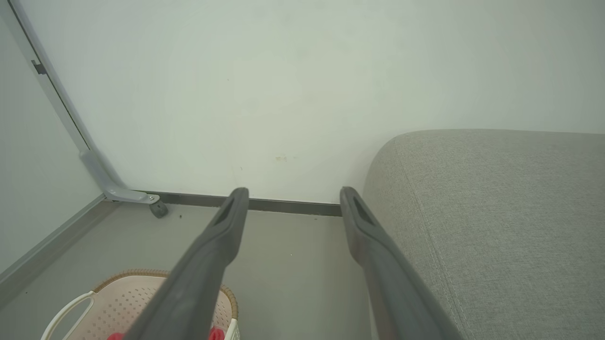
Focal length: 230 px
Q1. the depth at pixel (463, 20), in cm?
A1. I'd estimate 41.3 centimetres.

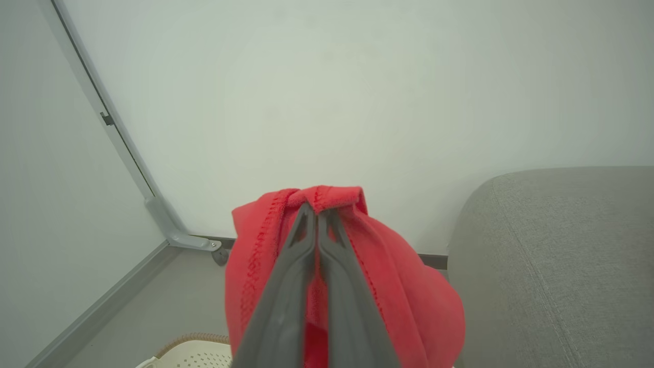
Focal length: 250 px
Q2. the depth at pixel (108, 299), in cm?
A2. I'd estimate 68.1 centimetres.

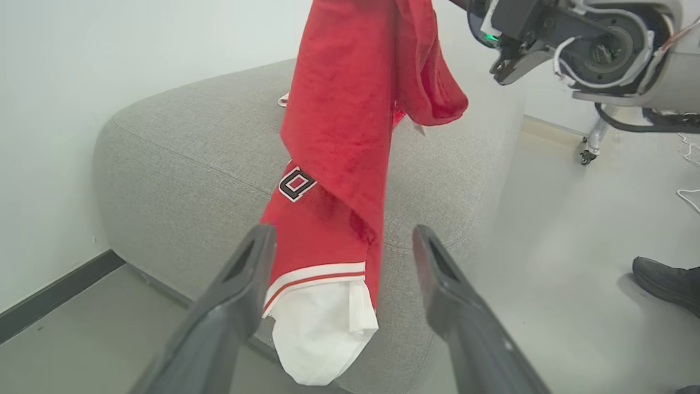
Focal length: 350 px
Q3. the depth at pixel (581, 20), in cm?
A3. I'd estimate 20.8 centimetres.

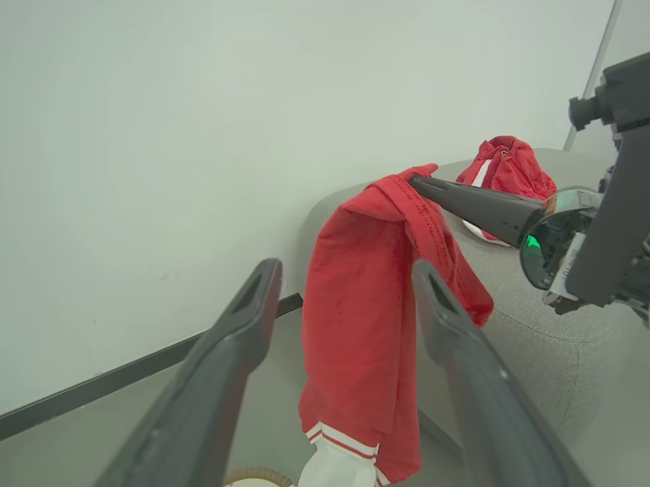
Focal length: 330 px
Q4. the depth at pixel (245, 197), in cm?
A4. I'd estimate 65.0 centimetres.

